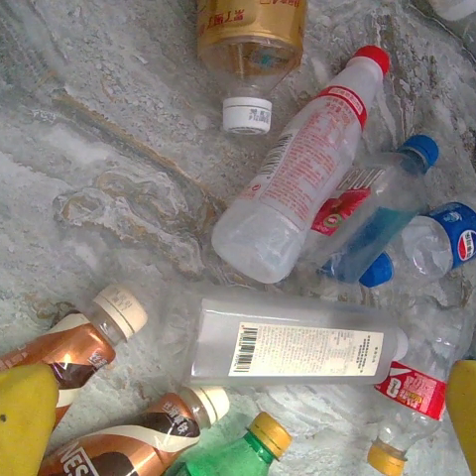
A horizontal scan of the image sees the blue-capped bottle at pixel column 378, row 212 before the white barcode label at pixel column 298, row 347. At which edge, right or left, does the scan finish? Left.
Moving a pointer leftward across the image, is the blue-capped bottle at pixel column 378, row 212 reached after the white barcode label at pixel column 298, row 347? No.
